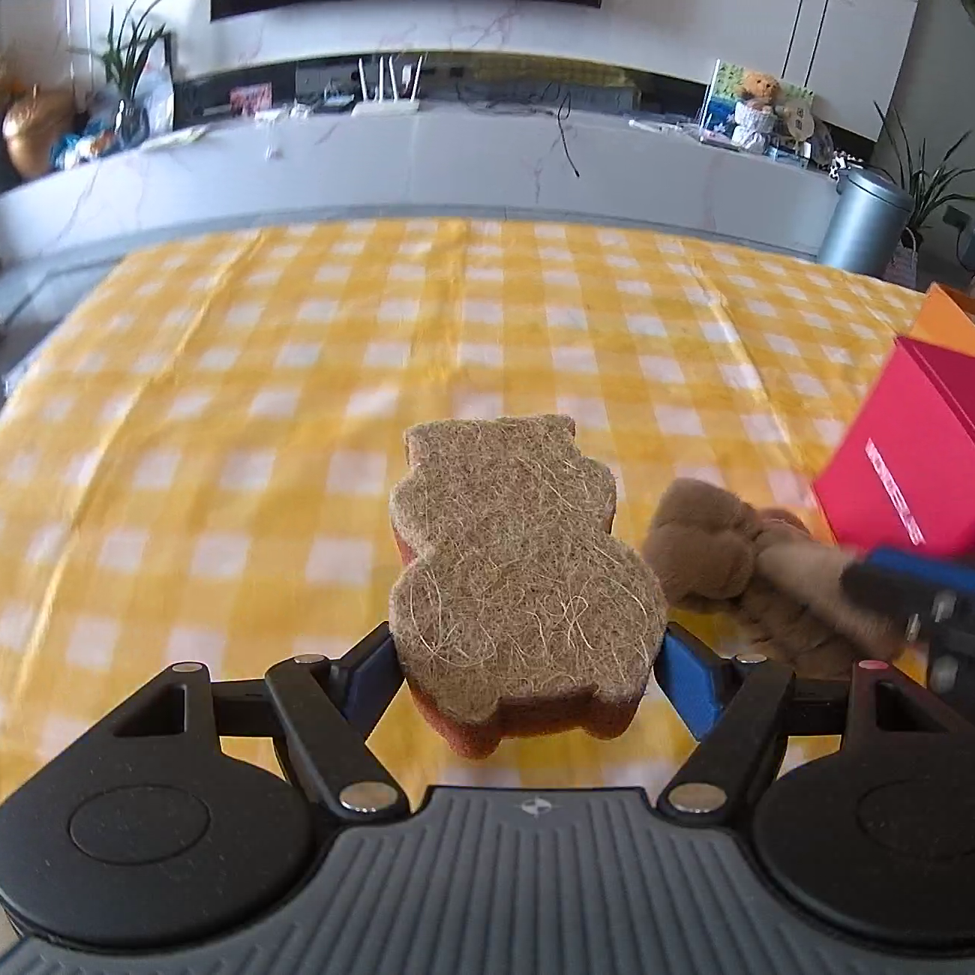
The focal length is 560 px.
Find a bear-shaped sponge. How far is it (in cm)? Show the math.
Location: (518, 571)
Opposite edges: (388, 601), (643, 561)
Apparent size = √((643 − 388)² + (601 − 561)²) = 258 px
Physical size ≈ 6.5 cm
Distance from the camera = focal length × physical size ÷ apparent size = 560 × 6.5 ÷ 258 = 14.1 cm
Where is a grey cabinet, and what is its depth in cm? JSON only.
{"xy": [458, 166], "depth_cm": 140.7}
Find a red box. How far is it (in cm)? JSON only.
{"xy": [953, 466], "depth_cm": 20.3}
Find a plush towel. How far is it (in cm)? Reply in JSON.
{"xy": [728, 571], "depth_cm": 21.8}
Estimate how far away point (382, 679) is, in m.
0.118
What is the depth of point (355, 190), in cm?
142.0
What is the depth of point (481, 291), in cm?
41.5
